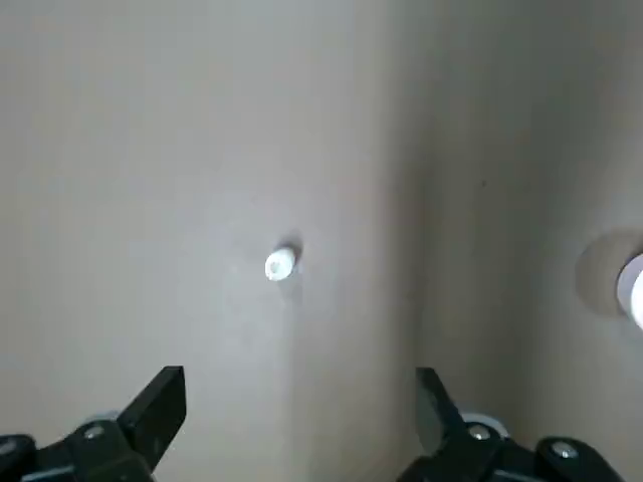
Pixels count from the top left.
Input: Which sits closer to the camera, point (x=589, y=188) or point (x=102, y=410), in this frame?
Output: point (x=589, y=188)
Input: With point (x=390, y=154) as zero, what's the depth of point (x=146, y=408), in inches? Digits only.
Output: -15.4
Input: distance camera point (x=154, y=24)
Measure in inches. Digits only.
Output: 19.3
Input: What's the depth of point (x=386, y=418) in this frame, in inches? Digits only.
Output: 22.3
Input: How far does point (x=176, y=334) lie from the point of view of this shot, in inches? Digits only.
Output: 22.2
